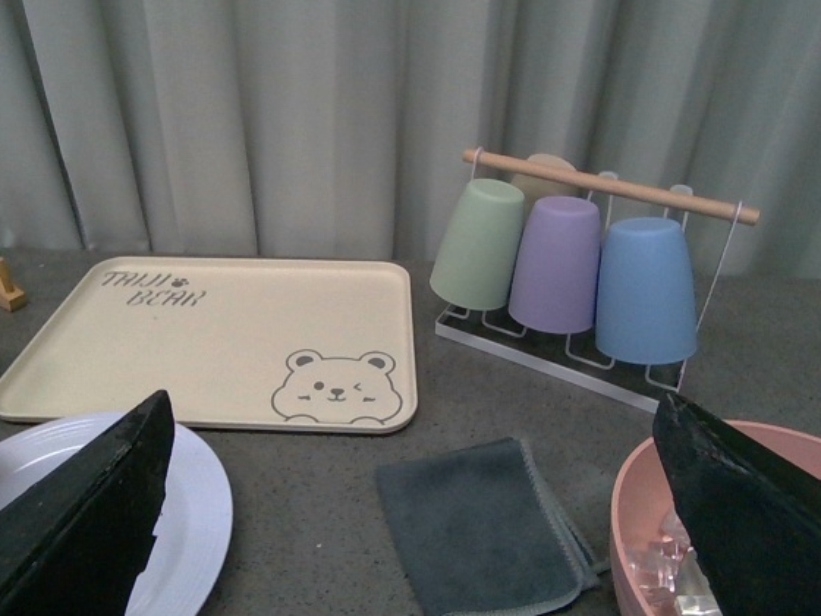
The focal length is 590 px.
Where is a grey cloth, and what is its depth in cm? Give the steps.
Pixel: (488, 546)
Endpoints: (399, 554), (566, 517)
Size in pixels = sqrt((566 - 399)^2 + (554 - 517)^2) = 171 px
True size: about 11.5 cm
Depth = focal length * true size / size in pixels = 590 * 11.5 / 171 = 39.7 cm
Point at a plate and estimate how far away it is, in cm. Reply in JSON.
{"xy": [195, 522], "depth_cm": 38.2}
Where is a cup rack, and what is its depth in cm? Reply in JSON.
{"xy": [569, 358], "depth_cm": 55.1}
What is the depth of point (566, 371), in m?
0.539
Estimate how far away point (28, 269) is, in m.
0.718
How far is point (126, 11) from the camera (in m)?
0.617
